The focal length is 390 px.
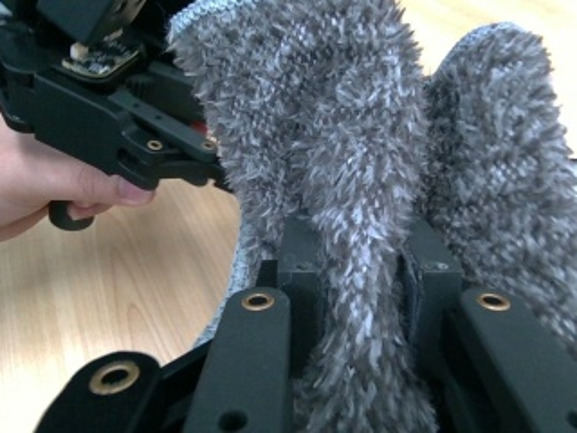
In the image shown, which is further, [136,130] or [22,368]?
[22,368]

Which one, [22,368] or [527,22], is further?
[527,22]

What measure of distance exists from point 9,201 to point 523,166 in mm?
208

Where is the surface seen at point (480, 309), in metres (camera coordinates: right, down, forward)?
(0.033, 0.016, 0.065)

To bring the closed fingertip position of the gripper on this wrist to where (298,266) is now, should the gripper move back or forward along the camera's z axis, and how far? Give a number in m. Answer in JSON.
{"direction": "back", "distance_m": 0.034}

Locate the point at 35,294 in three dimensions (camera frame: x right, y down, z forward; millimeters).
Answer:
(-171, 53, 280)

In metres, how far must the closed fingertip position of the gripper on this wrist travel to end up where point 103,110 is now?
0.106

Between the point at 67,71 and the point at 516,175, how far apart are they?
0.525 feet

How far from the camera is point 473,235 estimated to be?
0.306 ft

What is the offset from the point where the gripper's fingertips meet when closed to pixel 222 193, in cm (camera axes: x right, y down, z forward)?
(-6.6, -2.3, 18.5)

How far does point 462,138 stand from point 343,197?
41 mm

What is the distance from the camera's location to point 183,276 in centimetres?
26.4

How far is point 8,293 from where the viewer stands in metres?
0.285

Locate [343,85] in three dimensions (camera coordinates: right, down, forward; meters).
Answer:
(0.013, -0.031, 0.093)

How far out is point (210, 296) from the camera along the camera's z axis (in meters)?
0.253

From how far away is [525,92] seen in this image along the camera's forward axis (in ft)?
0.297

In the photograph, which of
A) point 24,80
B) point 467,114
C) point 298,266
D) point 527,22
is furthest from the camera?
point 527,22

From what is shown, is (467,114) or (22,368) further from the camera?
(22,368)

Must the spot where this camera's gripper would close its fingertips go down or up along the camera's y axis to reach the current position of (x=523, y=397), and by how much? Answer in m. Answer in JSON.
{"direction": "down", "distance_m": 0.017}

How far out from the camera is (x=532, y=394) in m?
0.048

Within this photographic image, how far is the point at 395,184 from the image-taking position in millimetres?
85

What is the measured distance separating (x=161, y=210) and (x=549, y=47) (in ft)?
1.136

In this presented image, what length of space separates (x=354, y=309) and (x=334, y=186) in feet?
0.091

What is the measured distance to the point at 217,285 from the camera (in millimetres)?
256

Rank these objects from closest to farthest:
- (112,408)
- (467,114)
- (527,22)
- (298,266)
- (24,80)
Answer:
(112,408), (298,266), (467,114), (24,80), (527,22)

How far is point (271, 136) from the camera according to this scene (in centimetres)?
9.8
